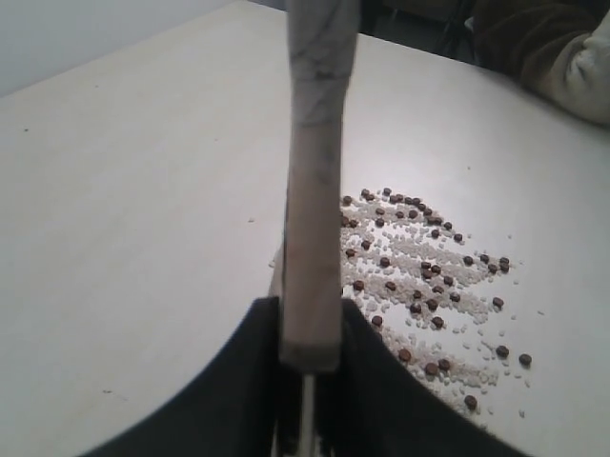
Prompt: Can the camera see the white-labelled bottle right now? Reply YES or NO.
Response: NO.

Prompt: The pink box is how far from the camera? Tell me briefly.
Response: This photo doesn't show any pink box.

